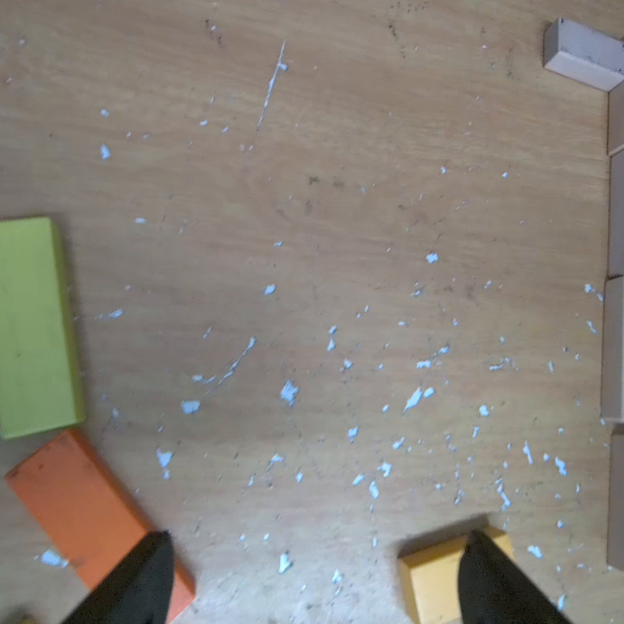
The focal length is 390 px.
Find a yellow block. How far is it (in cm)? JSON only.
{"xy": [39, 399], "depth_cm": 16.7}
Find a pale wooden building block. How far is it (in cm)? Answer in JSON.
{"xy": [582, 53], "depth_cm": 27.4}
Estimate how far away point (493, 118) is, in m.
0.264
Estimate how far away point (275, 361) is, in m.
0.206
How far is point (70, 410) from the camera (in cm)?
16.9
